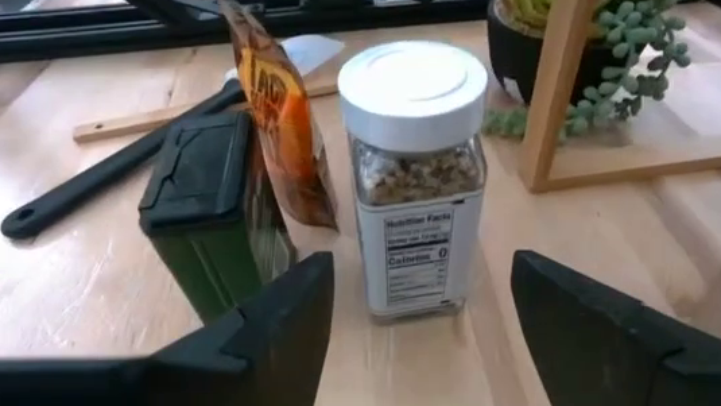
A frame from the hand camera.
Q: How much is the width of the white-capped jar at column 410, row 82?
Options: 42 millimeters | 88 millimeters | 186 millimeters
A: 42 millimeters
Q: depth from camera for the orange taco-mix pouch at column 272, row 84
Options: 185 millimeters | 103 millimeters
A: 185 millimeters
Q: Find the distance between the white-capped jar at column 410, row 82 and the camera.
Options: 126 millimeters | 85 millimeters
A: 126 millimeters
